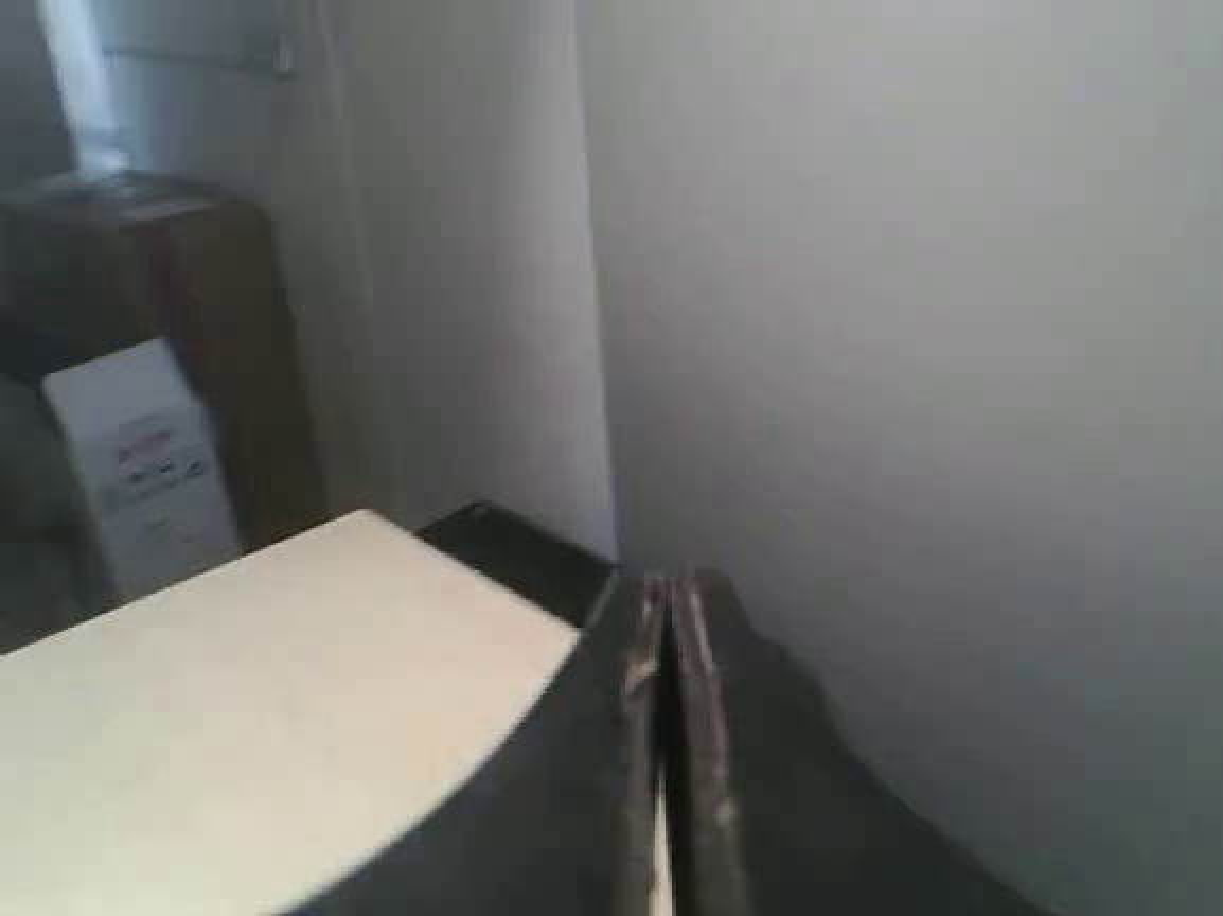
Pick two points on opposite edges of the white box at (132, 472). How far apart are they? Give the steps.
Real size ≈ 14.9 cm
Opposite edges: (81, 489), (214, 446)
Size in pixels = √((214 − 81)² + (489 − 446)²) = 140 px
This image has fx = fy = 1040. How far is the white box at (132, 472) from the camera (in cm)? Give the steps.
Depth = focal length × real size ÷ size in pixels = 1040 × 14.9 ÷ 140 = 110.7 cm
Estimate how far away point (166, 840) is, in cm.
61.8
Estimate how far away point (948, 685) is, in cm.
67.3
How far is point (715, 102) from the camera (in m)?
0.641
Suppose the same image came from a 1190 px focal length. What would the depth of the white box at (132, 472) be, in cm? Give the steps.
Depth = focal length × real size ÷ size in pixels = 1190 × 14.9 ÷ 140 = 126.7 cm
